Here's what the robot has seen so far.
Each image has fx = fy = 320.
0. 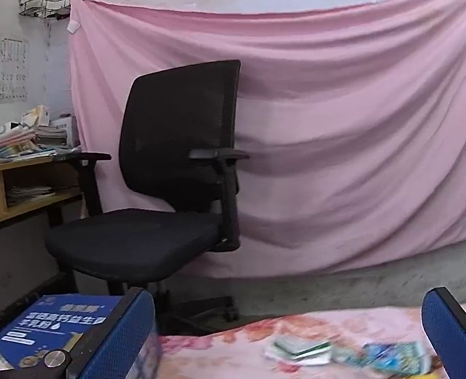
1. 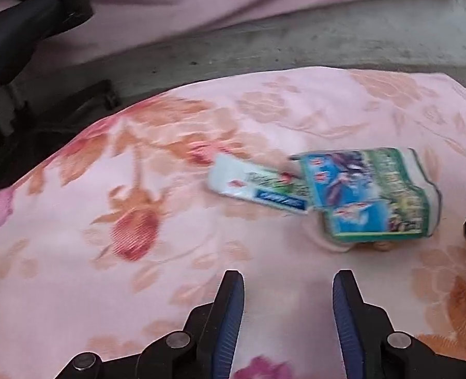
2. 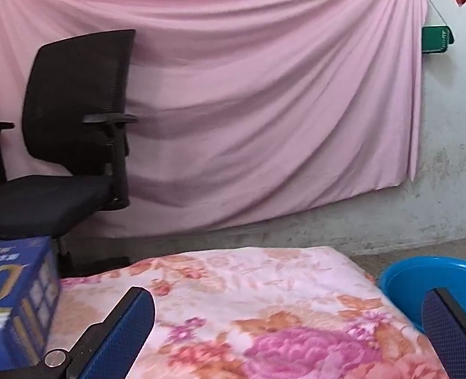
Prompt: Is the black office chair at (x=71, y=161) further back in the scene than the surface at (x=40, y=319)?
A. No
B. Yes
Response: B

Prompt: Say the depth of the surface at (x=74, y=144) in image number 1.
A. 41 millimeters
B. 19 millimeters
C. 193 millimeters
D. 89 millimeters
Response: C

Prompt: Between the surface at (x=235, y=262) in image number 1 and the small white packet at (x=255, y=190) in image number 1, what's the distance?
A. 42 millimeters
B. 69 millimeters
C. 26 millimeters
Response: A

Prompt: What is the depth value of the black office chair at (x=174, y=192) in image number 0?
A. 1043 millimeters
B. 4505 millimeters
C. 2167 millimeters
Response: A

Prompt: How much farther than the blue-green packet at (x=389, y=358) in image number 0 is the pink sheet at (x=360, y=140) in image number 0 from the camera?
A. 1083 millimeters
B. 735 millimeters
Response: B

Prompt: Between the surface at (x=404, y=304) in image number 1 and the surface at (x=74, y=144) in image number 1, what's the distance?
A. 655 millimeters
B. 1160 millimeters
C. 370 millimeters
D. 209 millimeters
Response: D

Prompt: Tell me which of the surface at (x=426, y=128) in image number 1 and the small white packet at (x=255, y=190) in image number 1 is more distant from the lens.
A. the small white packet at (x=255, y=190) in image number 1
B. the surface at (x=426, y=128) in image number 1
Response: B

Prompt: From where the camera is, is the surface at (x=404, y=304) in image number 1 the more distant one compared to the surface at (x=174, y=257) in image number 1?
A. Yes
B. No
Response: B

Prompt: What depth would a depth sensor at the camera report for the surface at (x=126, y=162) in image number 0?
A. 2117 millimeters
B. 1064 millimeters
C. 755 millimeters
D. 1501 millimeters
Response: B

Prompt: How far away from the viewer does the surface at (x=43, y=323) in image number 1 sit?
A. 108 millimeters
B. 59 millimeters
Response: A

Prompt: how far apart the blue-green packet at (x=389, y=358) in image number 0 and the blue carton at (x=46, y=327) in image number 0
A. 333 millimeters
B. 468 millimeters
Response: A

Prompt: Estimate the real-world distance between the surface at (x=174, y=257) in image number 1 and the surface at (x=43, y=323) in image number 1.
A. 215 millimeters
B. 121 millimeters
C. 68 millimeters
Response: C

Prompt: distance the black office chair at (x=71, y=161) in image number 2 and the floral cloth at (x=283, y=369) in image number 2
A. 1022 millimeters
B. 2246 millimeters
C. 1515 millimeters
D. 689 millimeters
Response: A

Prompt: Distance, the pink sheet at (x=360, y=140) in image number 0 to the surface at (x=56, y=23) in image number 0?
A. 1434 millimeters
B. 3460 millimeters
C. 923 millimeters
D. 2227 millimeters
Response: A

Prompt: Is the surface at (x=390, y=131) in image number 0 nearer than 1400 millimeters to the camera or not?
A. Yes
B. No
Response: A

